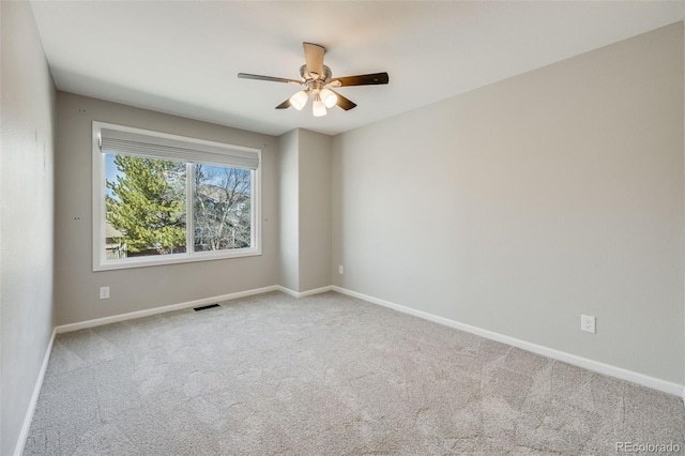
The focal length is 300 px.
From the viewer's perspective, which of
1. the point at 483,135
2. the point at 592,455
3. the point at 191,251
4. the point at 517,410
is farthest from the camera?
the point at 191,251

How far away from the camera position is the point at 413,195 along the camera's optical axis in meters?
3.56

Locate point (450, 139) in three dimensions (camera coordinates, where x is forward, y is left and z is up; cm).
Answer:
(319, -114, 93)

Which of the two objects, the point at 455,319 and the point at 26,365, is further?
the point at 455,319

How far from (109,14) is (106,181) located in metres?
1.98

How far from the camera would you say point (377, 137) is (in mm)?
3957

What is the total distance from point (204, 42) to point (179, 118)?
1.87 metres

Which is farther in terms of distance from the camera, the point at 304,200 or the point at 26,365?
the point at 304,200

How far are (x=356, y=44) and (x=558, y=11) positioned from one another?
50.3 inches

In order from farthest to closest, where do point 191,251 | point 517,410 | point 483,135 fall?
point 191,251 → point 483,135 → point 517,410

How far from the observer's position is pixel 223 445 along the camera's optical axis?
1.56 meters

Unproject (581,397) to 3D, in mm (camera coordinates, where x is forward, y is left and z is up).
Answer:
(1963, -1559, -1106)

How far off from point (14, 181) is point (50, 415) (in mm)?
1369

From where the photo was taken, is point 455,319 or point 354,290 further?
point 354,290

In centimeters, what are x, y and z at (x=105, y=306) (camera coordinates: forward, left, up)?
(326, 257, -85)

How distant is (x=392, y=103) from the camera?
333 centimetres

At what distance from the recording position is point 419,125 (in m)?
3.46

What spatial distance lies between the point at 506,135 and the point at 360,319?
2388 millimetres

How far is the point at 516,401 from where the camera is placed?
1.92 metres

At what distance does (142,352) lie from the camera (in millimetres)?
2604

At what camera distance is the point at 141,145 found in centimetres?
347

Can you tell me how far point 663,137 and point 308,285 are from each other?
384 cm

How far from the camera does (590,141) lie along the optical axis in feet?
7.54
